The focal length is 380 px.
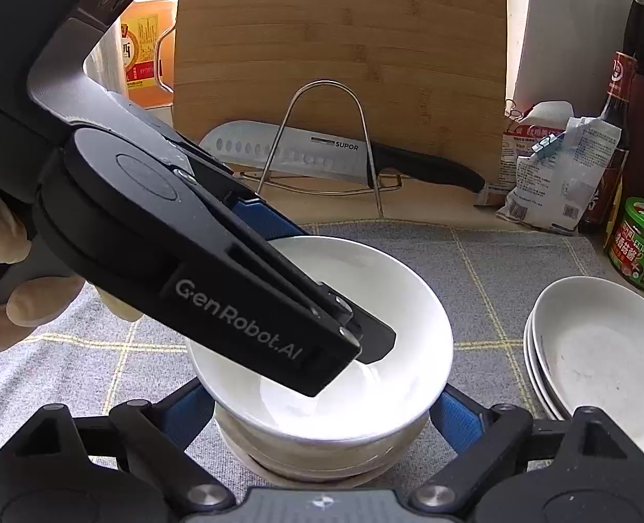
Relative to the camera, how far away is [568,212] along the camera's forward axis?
1.249 feet

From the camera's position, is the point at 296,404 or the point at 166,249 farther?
the point at 296,404

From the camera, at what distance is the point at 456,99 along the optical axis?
36.1cm

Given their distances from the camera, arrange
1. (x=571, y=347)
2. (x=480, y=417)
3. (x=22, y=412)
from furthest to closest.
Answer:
(x=571, y=347) → (x=22, y=412) → (x=480, y=417)

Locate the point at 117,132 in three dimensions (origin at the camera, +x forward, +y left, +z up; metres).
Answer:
(0.086, 0.052, 0.034)

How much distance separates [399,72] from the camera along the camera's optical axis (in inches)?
13.77

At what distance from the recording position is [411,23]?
0.332 meters

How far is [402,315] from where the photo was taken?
0.556 ft

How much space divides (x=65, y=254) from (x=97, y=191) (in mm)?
14

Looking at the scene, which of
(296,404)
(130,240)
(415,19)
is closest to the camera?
(130,240)

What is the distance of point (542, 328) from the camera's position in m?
0.244

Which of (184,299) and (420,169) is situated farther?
(420,169)

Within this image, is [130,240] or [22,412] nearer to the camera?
[130,240]

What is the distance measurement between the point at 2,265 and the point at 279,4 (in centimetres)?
34.9

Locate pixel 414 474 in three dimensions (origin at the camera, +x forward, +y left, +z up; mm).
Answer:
(196, -54, -124)

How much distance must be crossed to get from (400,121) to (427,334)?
27.6cm

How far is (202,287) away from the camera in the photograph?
69 mm

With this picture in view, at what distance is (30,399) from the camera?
21.4 cm

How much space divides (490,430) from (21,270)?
14.0 cm

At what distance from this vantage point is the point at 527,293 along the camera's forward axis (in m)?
0.324

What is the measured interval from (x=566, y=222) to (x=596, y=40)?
271 mm

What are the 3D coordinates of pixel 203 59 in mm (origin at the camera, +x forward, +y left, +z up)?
(336, 117, 203)

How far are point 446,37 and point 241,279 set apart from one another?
384 millimetres
